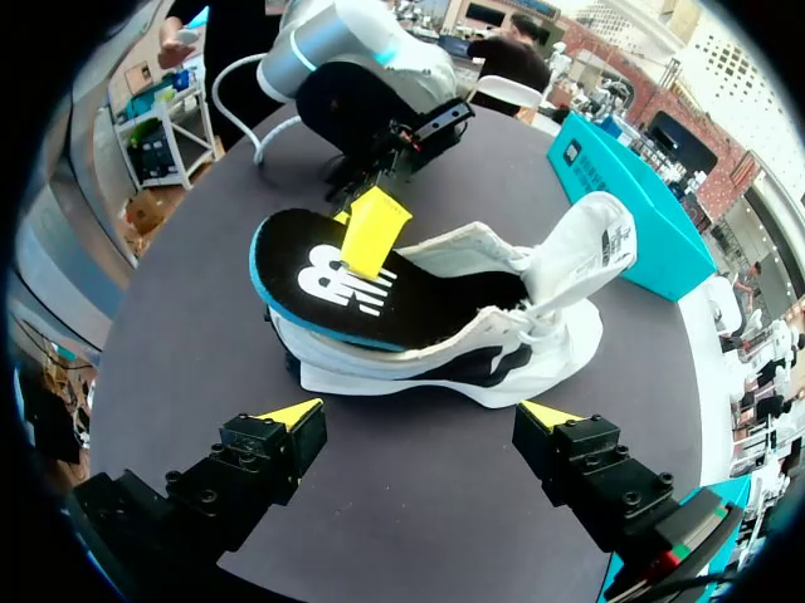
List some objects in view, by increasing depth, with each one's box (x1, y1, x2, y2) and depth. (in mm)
- white sneaker: [250, 192, 636, 408]; 125 mm
- white chair: [467, 75, 542, 109]; 1092 mm
- white chair: [531, 113, 562, 138]; 2825 mm

